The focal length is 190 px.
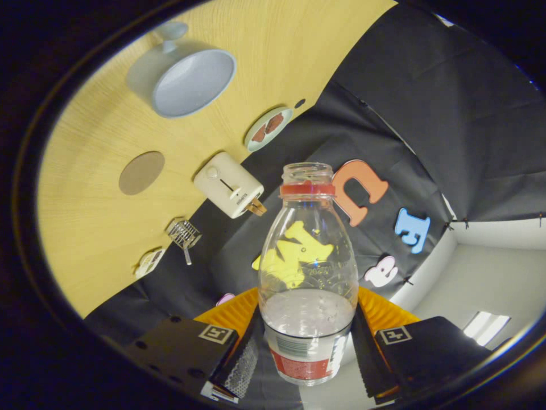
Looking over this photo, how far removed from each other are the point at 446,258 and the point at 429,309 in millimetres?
631

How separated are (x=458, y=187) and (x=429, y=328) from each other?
4.199ft

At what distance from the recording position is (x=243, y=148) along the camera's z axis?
59.4cm

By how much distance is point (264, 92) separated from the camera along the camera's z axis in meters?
0.35

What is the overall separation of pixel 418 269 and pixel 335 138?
128.5 cm

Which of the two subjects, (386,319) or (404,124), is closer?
(386,319)

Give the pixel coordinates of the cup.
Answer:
(185,77)

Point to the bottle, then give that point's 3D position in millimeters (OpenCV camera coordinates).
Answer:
[308, 273], at (17, 39, 86)

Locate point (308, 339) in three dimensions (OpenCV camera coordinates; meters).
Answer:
(0.015, 0.086, 0.077)

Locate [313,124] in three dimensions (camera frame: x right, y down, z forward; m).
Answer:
(0.178, -0.443, 0.805)

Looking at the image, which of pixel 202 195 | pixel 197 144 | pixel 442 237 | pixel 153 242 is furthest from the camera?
pixel 442 237

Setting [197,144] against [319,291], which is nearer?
[319,291]

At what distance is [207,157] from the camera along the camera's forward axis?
1.466 ft

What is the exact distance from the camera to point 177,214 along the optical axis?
1.881 ft

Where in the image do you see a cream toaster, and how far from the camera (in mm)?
(229, 184), 467 mm

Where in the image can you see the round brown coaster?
[141,172]

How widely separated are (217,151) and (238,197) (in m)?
0.15

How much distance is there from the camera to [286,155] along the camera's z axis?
81.0 centimetres

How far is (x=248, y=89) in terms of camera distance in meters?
0.30

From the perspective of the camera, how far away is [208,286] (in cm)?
84.1

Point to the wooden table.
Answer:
(87, 228)

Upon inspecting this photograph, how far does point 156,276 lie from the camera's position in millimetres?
811
